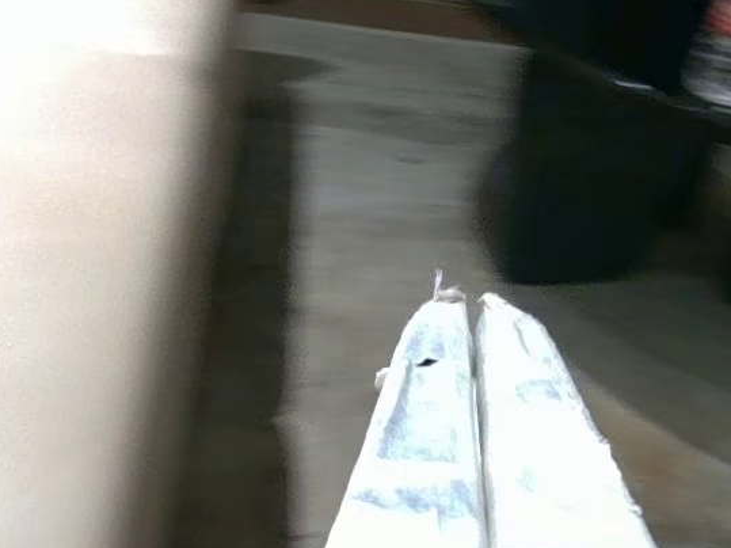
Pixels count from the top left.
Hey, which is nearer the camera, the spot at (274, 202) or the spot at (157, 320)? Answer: Depth-wise, of the spot at (274, 202) and the spot at (157, 320), the nearer is the spot at (157, 320).
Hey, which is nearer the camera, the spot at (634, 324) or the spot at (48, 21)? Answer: Depth-wise, of the spot at (634, 324) and the spot at (48, 21), the nearer is the spot at (48, 21).
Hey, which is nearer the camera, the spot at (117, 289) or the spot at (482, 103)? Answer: Depth-wise, of the spot at (117, 289) and the spot at (482, 103), the nearer is the spot at (117, 289).
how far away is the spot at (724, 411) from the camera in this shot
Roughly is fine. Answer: In camera coordinates, the spot at (724, 411) has a depth of 113 centimeters.
